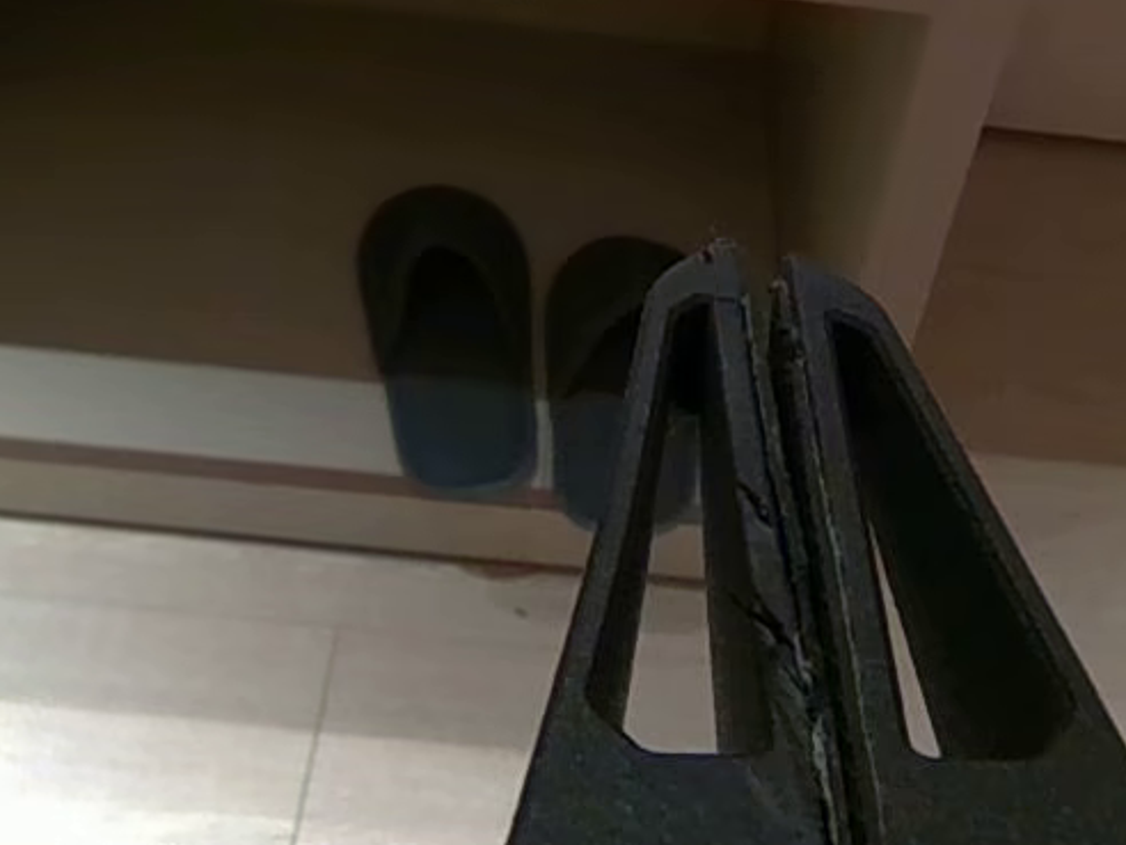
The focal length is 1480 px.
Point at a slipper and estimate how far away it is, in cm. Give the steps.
Location: (442, 259)
Edge pixels: (374, 345), (530, 338)
Size in the image = √((530 − 374)² + (345 − 338)²) = 156 px
Real size ≈ 9.7 cm
Depth = focal length × real size / size in the image = 1480 × 9.7 / 156 = 92.0 cm
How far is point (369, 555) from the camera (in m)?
0.910
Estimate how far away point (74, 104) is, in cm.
106.3
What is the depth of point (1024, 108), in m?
1.269
